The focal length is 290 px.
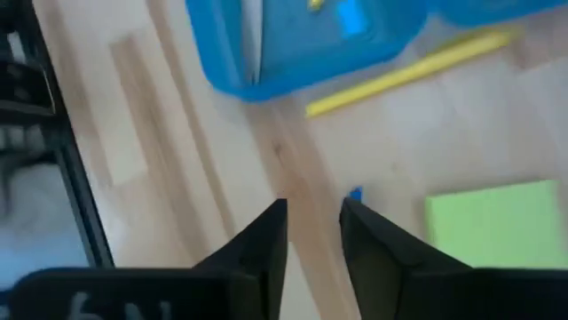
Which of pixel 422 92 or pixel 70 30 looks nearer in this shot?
pixel 422 92

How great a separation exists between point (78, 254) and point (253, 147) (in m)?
0.165

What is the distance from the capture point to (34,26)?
24.2 cm

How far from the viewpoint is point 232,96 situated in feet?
0.688

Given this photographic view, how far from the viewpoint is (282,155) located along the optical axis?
7.97 inches

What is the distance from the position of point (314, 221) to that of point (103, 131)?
0.585 feet

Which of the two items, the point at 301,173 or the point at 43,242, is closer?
the point at 301,173

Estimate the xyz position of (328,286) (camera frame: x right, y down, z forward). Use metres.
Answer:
(0.029, 0.083, 0.194)

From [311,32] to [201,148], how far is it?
113 millimetres

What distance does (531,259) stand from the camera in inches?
6.53

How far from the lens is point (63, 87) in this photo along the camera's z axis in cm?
23.4

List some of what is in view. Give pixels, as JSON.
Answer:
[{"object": "small blue eraser", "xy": [356, 193]}]

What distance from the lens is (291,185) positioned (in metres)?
0.201

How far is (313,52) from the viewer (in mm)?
200

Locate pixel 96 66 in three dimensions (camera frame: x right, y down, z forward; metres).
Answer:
(-0.152, -0.078, 0.230)

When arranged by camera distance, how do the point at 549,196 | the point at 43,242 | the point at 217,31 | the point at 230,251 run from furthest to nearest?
the point at 43,242
the point at 217,31
the point at 549,196
the point at 230,251

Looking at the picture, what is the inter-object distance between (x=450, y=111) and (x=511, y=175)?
0.054 metres

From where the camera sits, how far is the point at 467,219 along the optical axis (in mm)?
170
